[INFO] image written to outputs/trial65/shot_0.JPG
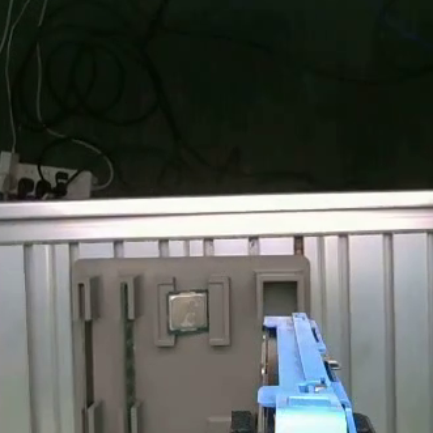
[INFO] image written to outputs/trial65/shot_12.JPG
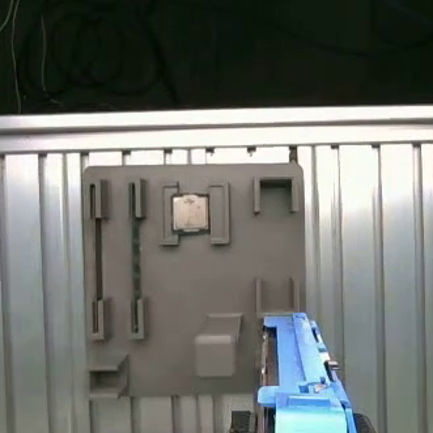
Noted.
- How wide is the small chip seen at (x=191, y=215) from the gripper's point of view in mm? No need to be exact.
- About 32 mm.
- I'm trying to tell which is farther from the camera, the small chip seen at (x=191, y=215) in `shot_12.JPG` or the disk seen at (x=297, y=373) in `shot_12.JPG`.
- It's the small chip.
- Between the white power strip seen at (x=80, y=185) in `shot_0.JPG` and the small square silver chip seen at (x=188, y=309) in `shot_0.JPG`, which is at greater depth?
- The white power strip.
